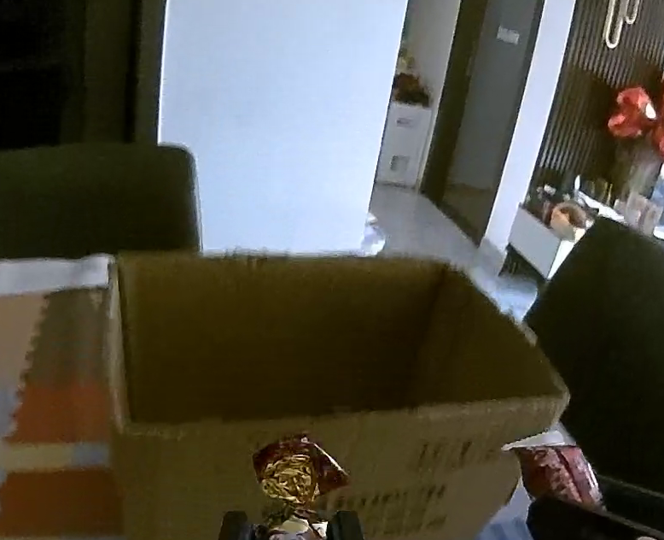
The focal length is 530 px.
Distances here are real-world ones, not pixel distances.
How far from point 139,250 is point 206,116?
99.3cm

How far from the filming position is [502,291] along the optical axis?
2.43 m

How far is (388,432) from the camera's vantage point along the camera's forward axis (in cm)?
21.0

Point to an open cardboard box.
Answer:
[340,450]

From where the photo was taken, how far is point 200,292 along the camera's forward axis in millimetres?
305

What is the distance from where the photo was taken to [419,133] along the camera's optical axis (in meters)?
3.46

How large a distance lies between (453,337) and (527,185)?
227.0cm

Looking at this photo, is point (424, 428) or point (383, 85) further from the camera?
point (383, 85)

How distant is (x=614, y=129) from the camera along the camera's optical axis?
85.91 inches

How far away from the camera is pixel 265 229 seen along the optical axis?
179.1cm

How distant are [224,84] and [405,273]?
1.40 metres

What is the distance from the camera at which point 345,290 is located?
336 mm

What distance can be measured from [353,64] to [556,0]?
1.22 metres

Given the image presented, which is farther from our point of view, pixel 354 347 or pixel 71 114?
pixel 71 114

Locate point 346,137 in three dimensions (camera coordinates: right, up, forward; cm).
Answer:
(5.2, 45.1, 175.0)

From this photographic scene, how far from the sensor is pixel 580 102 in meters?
2.20

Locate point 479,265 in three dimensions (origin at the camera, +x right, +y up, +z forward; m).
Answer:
(0.768, 0.046, 2.693)
